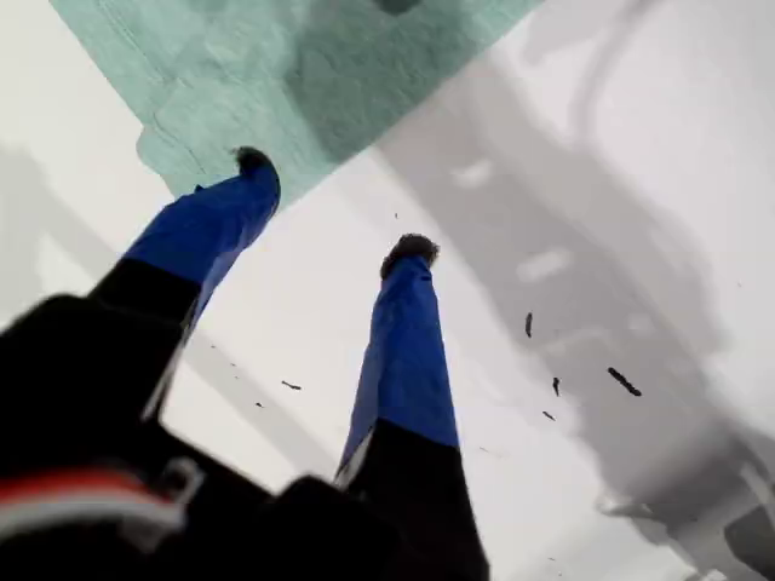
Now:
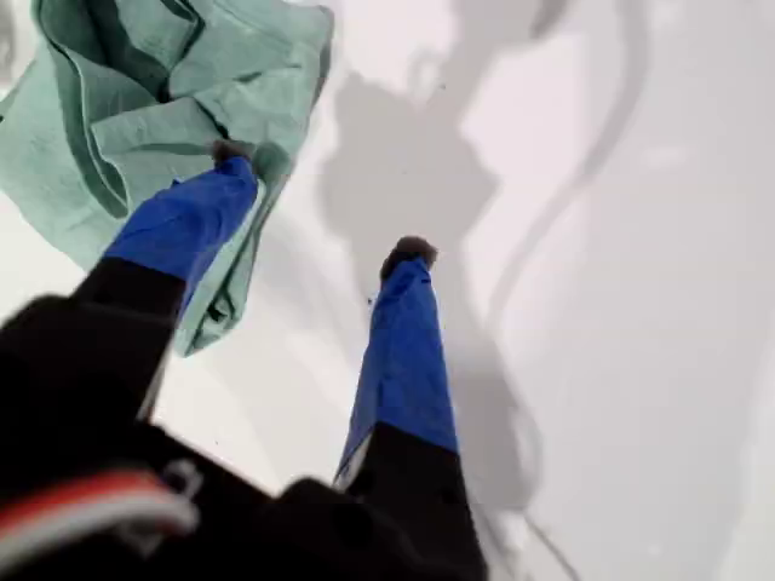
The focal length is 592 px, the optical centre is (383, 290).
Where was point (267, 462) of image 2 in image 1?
[463, 278]
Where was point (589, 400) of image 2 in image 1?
out of view
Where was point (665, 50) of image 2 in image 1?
out of view
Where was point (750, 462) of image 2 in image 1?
out of view
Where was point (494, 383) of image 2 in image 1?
out of view
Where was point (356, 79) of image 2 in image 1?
out of view
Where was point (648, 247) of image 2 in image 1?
out of view
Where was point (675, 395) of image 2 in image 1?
out of view
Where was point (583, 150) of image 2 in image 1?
out of view
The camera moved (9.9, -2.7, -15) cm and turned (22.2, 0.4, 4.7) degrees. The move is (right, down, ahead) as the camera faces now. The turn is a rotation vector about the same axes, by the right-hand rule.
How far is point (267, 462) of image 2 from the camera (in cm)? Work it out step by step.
Match in image 1: (463, 278)
Lens distortion: small
Without the rotation = (463, 278) rotated by (-22.2, -0.4, -4.7) degrees = (473, 510)
Parallax in x = 473 - 267 = 206 px
Pixels from centre = 473 - 383 = 90 px
Depth = (focal length * move right - pixels from centre * move ahead) / parallax = (592 * 9.9 - 90 * (-15)) / 206 = (5860.8 - (-1350)) / 206 = 7210.8 / 206 = 35.0 cm
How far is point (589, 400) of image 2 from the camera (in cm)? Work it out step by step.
Match in image 1: out of view, so can't triangulate
Estimated depth ~ 27.4 cm
